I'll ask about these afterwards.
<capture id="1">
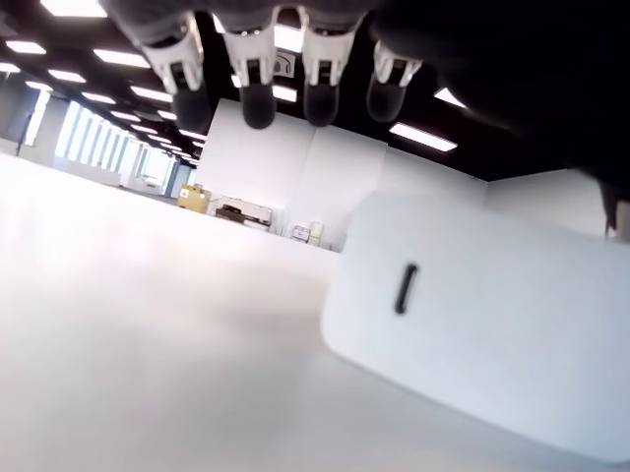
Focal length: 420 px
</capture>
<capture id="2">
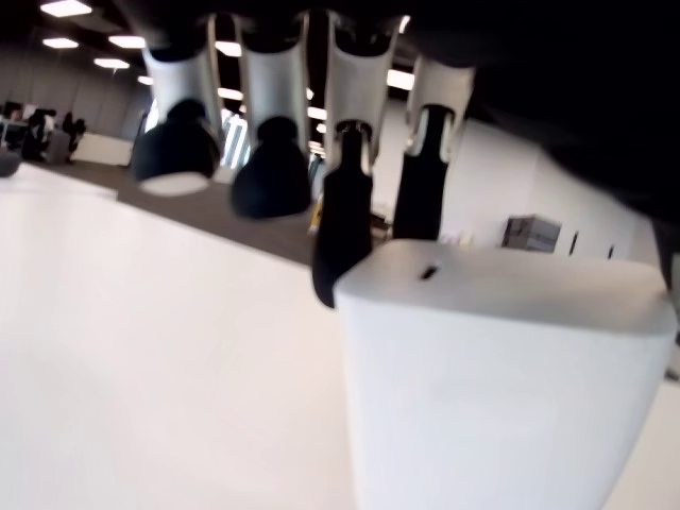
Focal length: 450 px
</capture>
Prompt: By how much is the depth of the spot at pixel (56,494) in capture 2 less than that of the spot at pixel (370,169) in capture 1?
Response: 6.45 metres.

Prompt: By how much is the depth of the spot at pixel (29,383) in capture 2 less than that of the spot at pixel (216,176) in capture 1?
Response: 6.25 metres.

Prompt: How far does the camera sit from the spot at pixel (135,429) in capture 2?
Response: About 0.15 metres.

